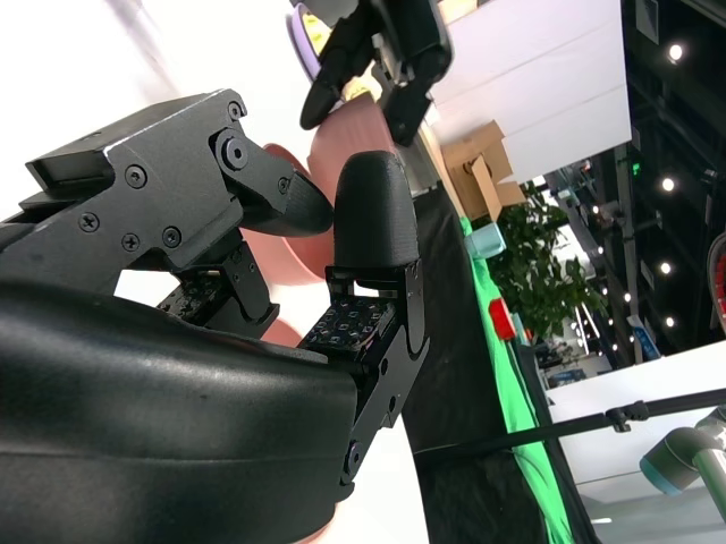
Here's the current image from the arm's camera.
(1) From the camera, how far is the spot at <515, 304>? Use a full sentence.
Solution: In camera coordinates, the spot at <515, 304> has a depth of 384.0 centimeters.
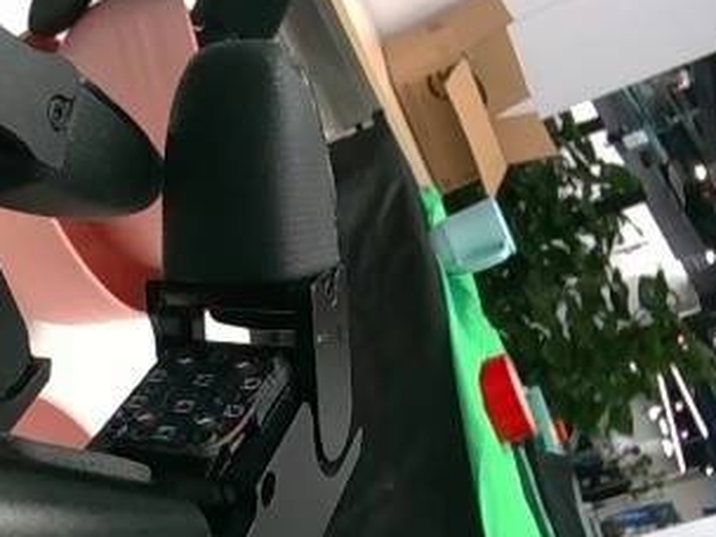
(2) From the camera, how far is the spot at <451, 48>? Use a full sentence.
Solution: In camera coordinates, the spot at <451, 48> has a depth of 228.1 centimeters.
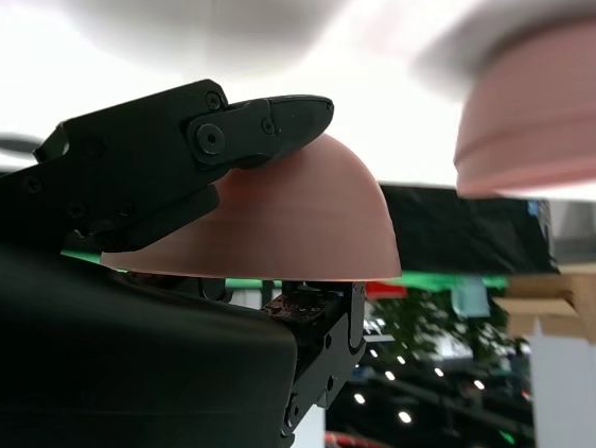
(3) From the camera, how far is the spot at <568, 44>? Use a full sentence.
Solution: In camera coordinates, the spot at <568, 44> has a depth of 18.3 centimeters.
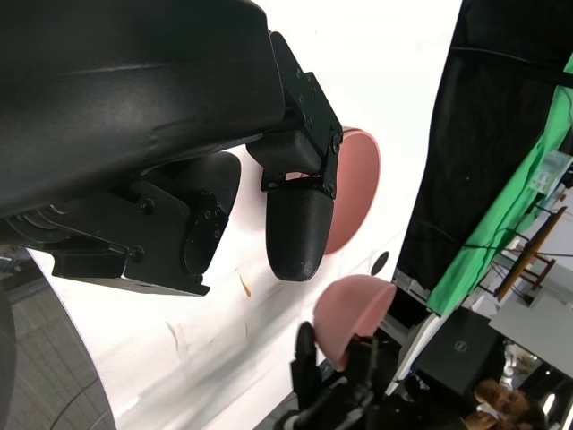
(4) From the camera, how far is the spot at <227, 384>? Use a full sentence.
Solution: In camera coordinates, the spot at <227, 384> has a depth of 50.9 centimeters.
